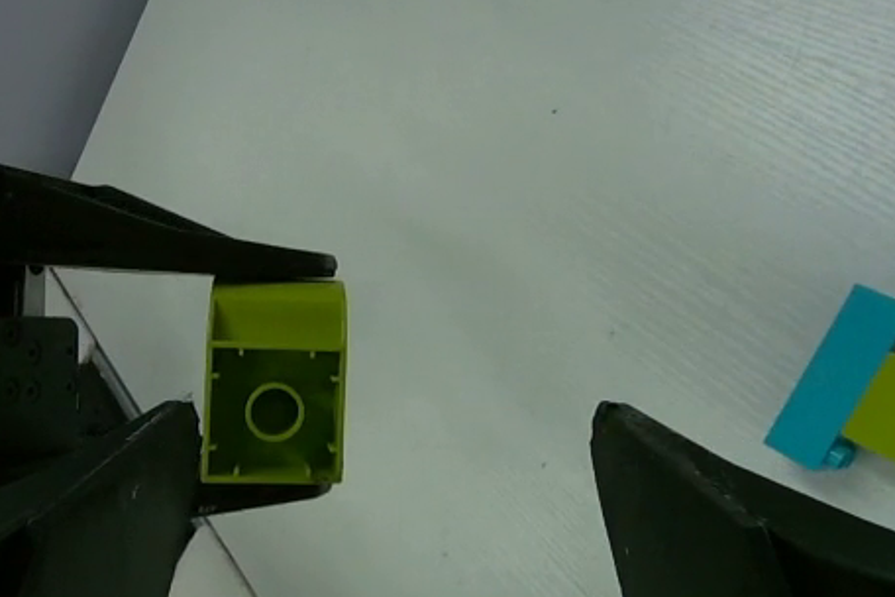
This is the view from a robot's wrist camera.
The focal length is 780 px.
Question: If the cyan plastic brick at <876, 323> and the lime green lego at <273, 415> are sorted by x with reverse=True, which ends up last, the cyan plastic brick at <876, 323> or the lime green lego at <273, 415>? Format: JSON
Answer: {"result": "the lime green lego"}

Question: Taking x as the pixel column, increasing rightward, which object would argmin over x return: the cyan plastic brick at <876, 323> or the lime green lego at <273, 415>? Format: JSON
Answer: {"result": "the lime green lego"}

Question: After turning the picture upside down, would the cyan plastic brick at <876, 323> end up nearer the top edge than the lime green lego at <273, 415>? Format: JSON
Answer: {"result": "no"}

